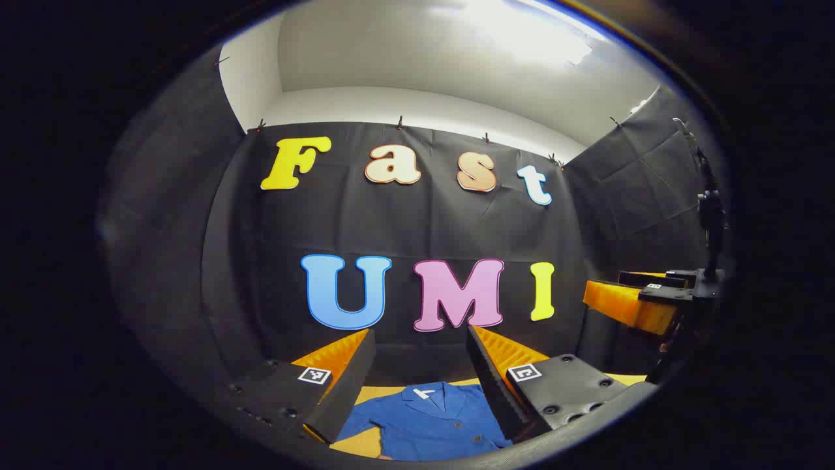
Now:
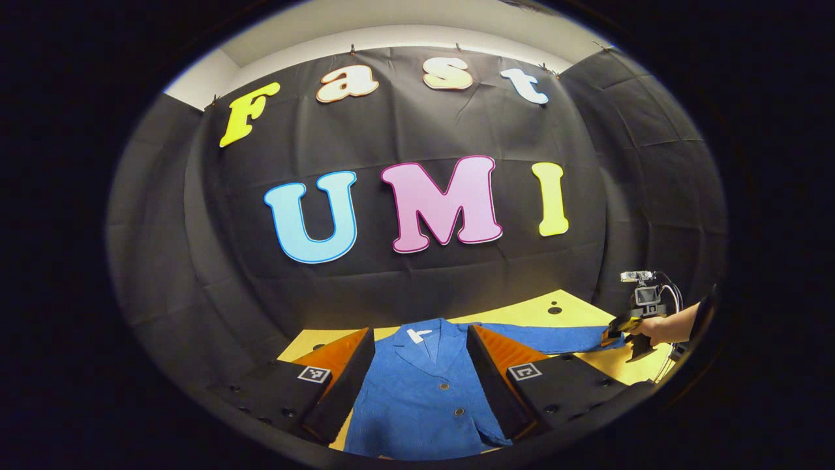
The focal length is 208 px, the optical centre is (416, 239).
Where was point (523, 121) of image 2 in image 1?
[529, 224]
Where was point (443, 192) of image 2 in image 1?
[462, 287]
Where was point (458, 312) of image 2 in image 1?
[458, 379]
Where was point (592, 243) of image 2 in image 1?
[571, 322]
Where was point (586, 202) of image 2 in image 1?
[571, 289]
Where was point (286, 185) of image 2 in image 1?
[326, 255]
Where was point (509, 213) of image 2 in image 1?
[509, 304]
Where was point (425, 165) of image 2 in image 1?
[450, 263]
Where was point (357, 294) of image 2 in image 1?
[371, 360]
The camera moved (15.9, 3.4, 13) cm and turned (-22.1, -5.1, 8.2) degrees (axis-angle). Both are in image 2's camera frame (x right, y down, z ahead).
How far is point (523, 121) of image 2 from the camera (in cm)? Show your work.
In image 1: (529, 224)
Lens distortion: too large to triangulate
Depth ≈ 57.9 cm
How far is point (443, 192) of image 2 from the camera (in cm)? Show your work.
In image 1: (462, 287)
Lens distortion: too large to triangulate
Depth ≈ 63.1 cm
